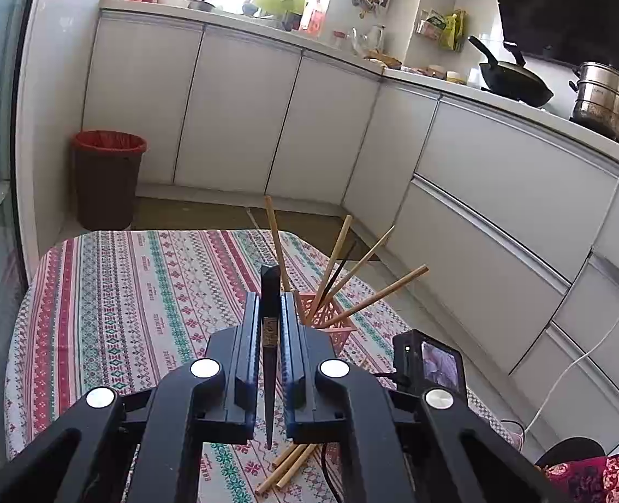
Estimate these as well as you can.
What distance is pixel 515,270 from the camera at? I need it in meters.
0.85
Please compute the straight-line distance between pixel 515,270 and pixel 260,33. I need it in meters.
1.19
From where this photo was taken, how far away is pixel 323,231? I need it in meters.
1.53
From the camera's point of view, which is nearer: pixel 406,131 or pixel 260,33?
pixel 260,33
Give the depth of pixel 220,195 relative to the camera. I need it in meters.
1.40
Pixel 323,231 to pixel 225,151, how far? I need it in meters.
0.56
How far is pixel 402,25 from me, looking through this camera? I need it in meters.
1.58
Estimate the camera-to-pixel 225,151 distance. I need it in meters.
1.29
